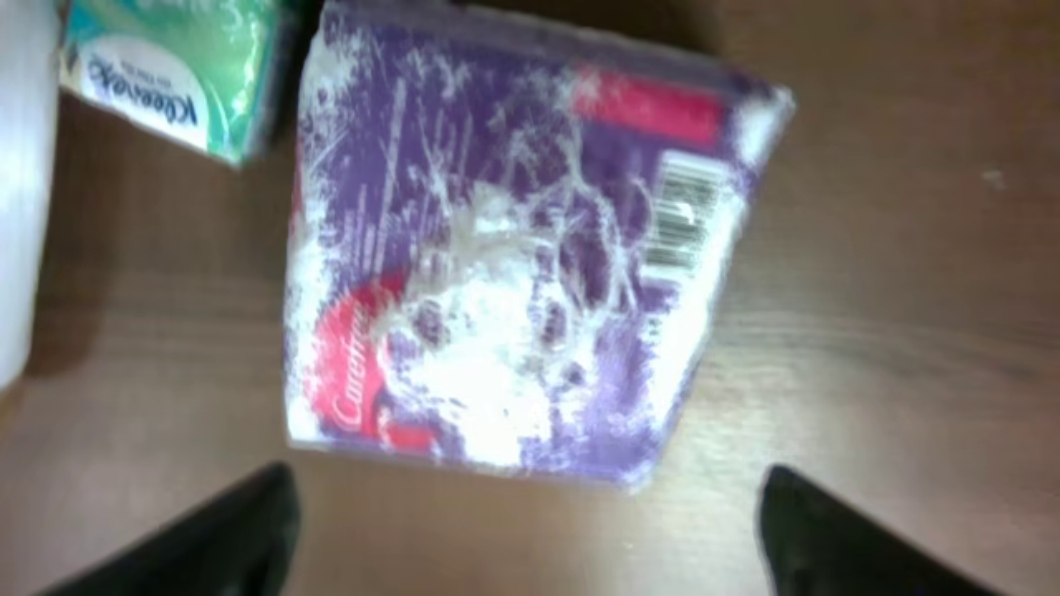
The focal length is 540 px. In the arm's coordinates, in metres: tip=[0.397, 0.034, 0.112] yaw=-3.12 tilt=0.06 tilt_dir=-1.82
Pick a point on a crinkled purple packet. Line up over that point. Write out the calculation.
Crinkled purple packet: at (532, 151)
Where the gripper would land: (522, 348)
Gap right in the picture ≈ 0.003 m
Gap up in the picture ≈ 0.052 m
Picture right, in the arm's axes = (cos(yaw), sin(yaw)) = (cos(-3.12), sin(-3.12)) = (-1.000, -0.022)
Picture up, in the arm's axes = (-sin(yaw), cos(yaw)) = (0.022, -1.000)
Move = gap right * picture right + gap up * picture up = 0.003 * (-1.000, -0.022) + 0.052 * (0.022, -1.000) = (-0.002, -0.052) m
Target = tip + move = (0.397, 0.034) + (-0.002, -0.052) = (0.395, -0.018) m
Length of the move = sqrt((-0.002)^2 + (-0.052)^2) = 0.052 m
Lined up already (within 0.02 m)? 0.052 >= 0.02, so no
